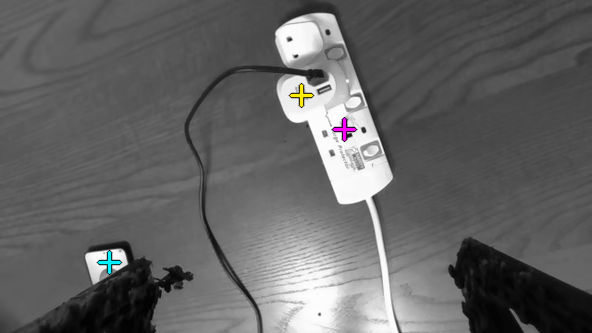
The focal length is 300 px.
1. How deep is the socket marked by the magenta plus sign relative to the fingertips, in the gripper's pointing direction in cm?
23.6 centimeters
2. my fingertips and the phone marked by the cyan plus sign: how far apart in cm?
43.3 centimeters
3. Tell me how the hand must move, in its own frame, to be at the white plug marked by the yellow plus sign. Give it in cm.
0.6 centimeters right / 1.1 centimeters up / 22.4 centimeters forward
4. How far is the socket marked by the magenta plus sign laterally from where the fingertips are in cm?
5.3 centimeters right
